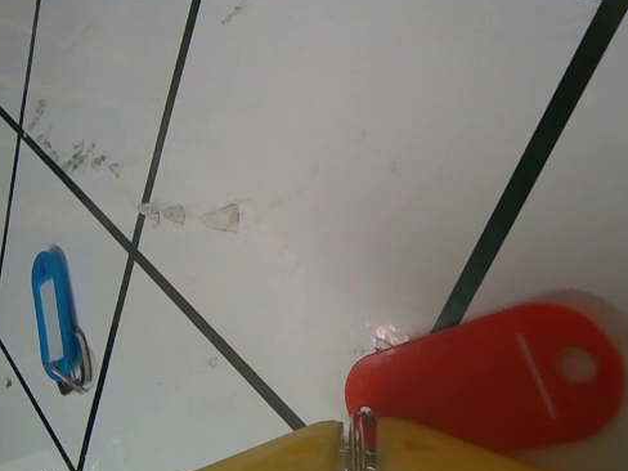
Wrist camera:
Question: Tell me: the red key located at (485, 375) or the point at (342, 211), which is nearer the camera?
A. the red key located at (485, 375)
B. the point at (342, 211)
Answer: A.

Question: How far off is the point at (342, 211) from the red key located at (485, 375)?
A. 4.2 cm
B. 2.1 cm
Answer: A.

Question: How much further from the lens than the point at (412, 10) is the point at (270, 355)?
A. 2.8 cm
B. 1.7 cm
Answer: A.

Question: I'd like the distance from the camera to the point at (340, 324).
A. 17.0 cm
B. 10.6 cm
Answer: B.

Question: Depth reading at the point at (564, 48)?
A. 3.5 cm
B. 1.6 cm
C. 7.5 cm
D. 16.2 cm
Answer: C.

Question: Estimate depth: the point at (72, 328).
A. 11.8 cm
B. 19.1 cm
Answer: B.

Question: Estimate the camera's range to the point at (385, 202).
A. 20.8 cm
B. 9.8 cm
Answer: B.

